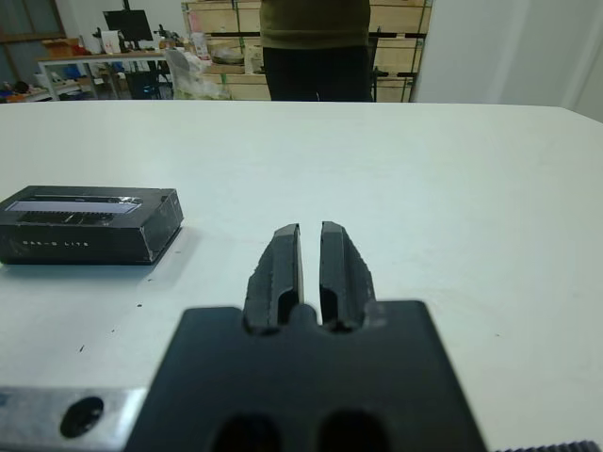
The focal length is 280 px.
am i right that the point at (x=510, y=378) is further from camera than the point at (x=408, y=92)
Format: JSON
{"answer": false}
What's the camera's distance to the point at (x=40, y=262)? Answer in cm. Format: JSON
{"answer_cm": 17.9}
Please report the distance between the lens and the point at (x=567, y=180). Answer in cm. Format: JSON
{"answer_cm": 28.9}
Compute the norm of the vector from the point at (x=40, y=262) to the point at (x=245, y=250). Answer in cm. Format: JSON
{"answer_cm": 13.3}
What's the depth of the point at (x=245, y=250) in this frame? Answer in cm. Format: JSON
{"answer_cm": 19.2}
